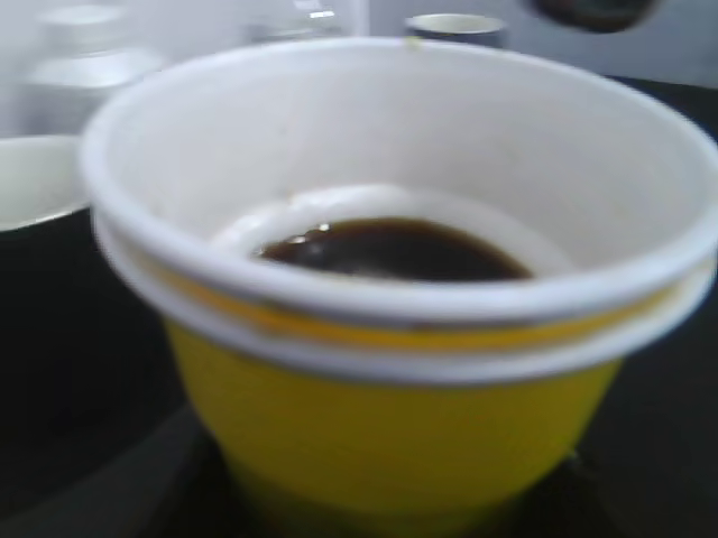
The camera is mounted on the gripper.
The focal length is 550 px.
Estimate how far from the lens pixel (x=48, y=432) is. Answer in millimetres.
203 millimetres.
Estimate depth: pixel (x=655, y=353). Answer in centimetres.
Its depth is about 24.0 centimetres.
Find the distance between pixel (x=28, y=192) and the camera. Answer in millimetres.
Looks like 227 millimetres.
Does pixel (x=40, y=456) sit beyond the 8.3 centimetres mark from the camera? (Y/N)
Y.
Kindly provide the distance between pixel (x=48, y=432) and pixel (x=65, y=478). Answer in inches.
Just about 0.9 inches.
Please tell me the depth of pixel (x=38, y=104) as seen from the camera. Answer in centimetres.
Around 29.3 centimetres.
